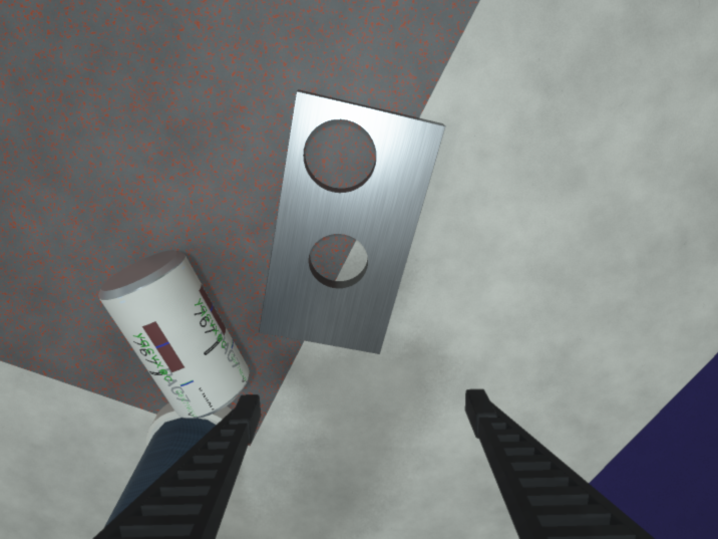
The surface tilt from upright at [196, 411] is 87°.
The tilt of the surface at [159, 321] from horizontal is 21°.
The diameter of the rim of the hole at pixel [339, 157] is 0.053 meters.
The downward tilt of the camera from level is 65°.
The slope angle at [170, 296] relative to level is 47°.
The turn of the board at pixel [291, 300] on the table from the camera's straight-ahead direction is 13°.
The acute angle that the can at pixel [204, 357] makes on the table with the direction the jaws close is 71°.
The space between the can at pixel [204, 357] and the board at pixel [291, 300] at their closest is 0.021 meters.
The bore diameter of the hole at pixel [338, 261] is 0.047 meters.
